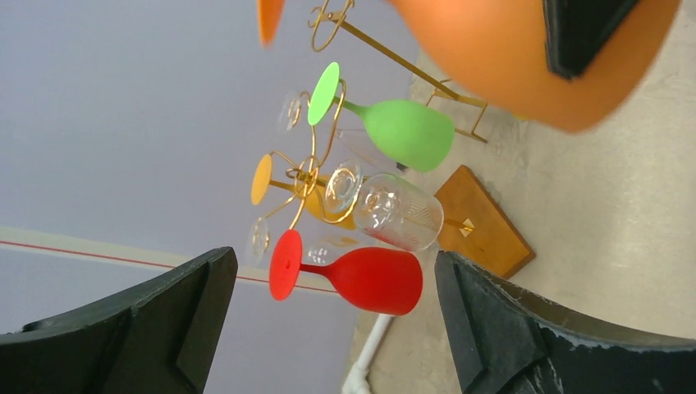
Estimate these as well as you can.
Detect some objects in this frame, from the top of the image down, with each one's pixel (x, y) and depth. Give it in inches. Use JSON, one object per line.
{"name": "green wine glass", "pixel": [416, 135], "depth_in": 16.6}
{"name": "brown wooden block", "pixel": [494, 243], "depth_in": 21.1}
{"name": "red wine glass", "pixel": [373, 279], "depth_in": 15.8}
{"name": "white pipe", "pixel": [364, 360], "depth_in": 27.5}

